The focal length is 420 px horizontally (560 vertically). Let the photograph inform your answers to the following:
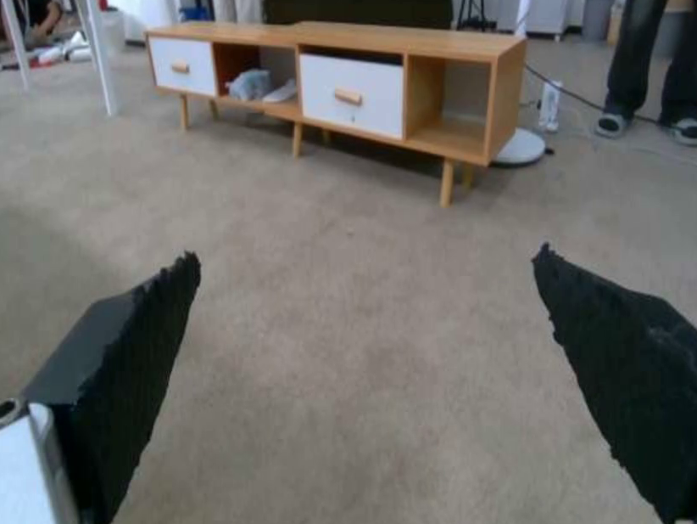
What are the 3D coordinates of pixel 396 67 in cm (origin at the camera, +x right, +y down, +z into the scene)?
(16.1, -49.6, 141.9)

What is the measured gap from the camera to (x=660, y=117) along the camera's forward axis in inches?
77.58

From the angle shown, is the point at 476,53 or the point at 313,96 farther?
the point at 313,96

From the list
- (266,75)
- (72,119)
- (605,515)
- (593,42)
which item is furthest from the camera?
(593,42)

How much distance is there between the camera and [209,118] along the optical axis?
235.0cm

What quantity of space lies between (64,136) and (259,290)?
1.804 meters

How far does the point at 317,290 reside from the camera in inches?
44.99

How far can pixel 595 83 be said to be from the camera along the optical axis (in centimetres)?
262.6

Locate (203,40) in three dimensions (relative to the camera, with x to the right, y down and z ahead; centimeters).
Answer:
(-66.5, -76.2, 188.2)

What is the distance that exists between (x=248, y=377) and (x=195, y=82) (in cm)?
147.7

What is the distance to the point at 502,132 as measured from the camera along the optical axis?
137.9cm

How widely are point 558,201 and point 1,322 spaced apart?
1.750 metres

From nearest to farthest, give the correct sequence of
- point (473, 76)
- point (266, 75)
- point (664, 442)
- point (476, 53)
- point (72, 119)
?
point (664, 442) → point (476, 53) → point (473, 76) → point (266, 75) → point (72, 119)

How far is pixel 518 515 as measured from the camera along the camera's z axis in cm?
68.7

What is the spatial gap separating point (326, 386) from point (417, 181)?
0.916m

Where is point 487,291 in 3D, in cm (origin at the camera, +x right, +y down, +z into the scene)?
(37.4, 6.0, 112.5)

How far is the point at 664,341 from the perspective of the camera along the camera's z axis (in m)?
0.083

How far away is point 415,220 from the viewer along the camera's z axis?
1.411 m

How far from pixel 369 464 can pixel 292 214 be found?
85.0 centimetres

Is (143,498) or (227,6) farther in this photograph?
(227,6)

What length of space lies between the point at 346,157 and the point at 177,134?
960mm

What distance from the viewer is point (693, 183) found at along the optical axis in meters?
1.558
